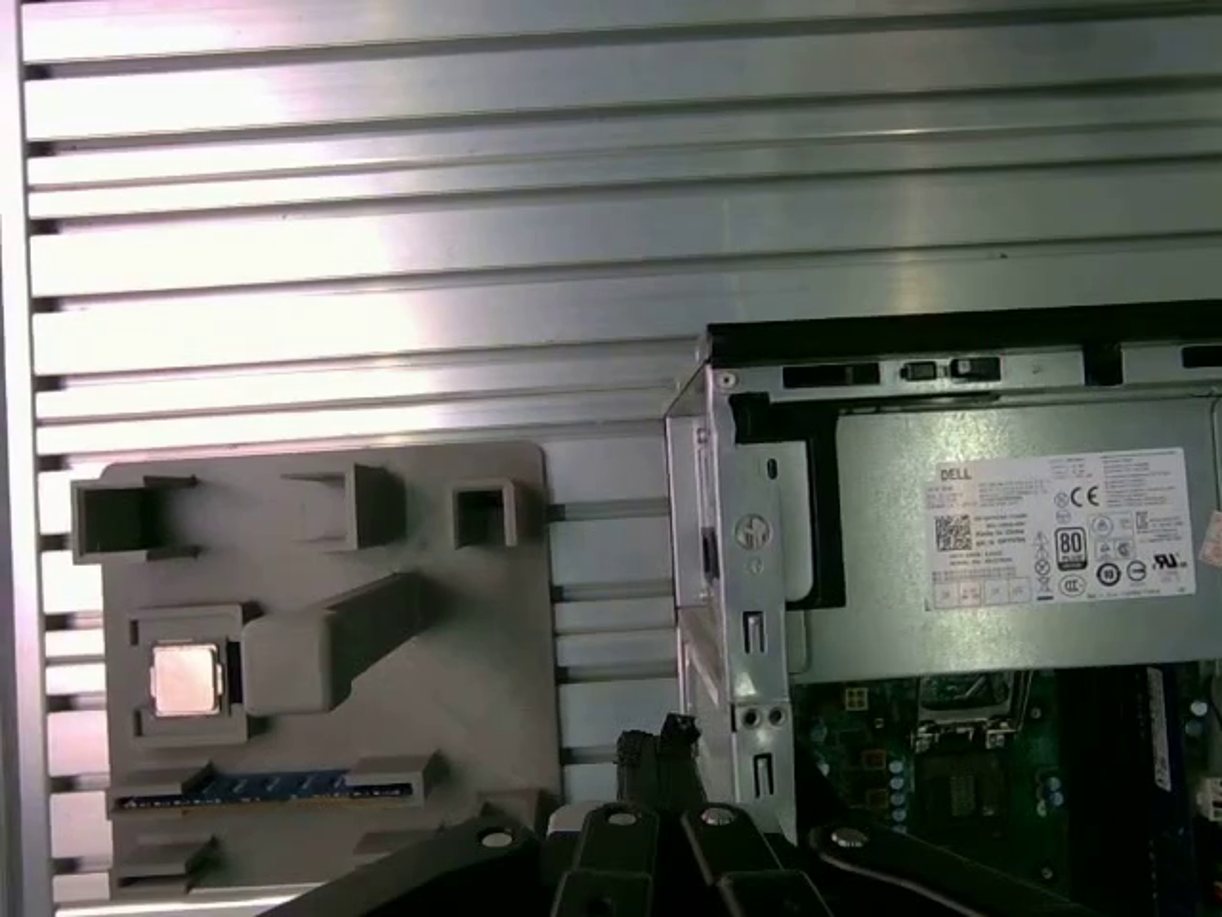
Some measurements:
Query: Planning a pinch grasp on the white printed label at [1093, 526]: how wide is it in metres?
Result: 0.041 m
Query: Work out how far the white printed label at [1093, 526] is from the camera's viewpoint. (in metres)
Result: 0.217 m
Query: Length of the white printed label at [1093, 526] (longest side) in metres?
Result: 0.077 m
